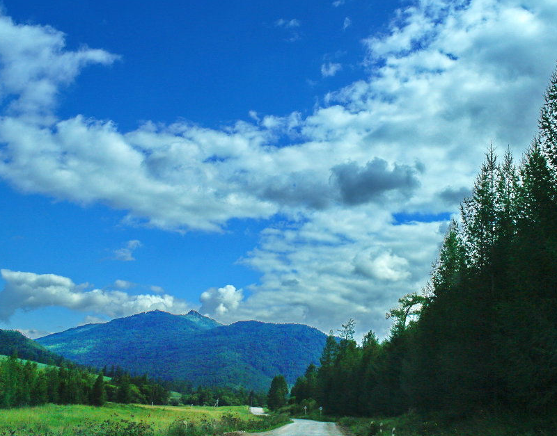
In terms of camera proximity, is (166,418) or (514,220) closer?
(514,220)

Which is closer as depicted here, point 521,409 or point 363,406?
point 521,409

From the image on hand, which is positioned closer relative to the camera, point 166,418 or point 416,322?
point 166,418

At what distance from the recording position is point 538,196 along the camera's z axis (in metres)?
17.8

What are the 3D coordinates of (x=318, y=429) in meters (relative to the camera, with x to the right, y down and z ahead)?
(3.82, 20.34, 44.19)

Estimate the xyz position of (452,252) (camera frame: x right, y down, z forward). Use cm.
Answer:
(1343, 273, 3649)

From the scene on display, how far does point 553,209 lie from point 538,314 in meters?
3.89

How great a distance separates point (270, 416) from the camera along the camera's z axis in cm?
5623

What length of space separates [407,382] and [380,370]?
19676mm

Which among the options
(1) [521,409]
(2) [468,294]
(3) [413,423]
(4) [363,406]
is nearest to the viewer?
(1) [521,409]

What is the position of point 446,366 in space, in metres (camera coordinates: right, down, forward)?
(9.62, 8.52, 26.81)

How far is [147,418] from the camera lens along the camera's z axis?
35.2 meters

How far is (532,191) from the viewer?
18187mm

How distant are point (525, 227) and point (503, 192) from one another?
8.48 meters

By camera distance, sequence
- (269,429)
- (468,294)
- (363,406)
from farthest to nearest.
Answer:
1. (363,406)
2. (269,429)
3. (468,294)

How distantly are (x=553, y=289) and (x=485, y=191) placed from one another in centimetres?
1214

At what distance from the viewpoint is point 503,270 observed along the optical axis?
79.2 ft

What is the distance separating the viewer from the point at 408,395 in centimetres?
3820

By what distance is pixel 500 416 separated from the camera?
22.4 m

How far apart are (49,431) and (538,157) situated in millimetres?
21455

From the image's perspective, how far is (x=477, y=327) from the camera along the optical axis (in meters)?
25.1

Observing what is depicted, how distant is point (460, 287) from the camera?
28.2 m

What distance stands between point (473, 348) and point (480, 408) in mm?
3784
